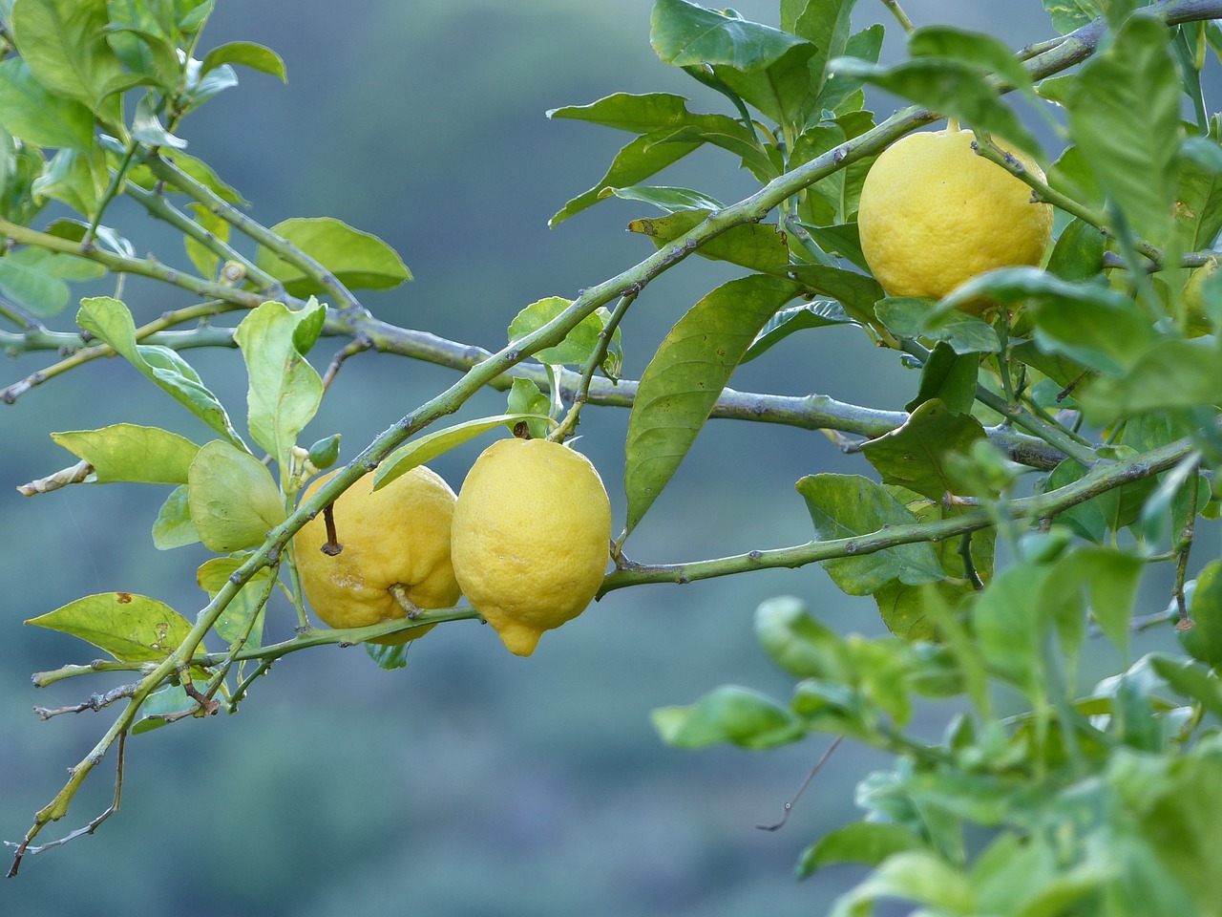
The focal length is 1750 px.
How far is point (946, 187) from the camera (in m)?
0.69
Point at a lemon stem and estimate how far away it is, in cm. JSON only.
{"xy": [592, 368], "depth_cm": 72.0}
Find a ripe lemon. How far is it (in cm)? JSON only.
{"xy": [531, 537], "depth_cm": 70.8}
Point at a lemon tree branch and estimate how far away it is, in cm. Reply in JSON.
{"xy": [912, 532], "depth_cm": 71.1}
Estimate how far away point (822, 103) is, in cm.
81.6
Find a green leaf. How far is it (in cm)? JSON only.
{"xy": [690, 382], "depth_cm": 75.0}
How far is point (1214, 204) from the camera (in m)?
0.73
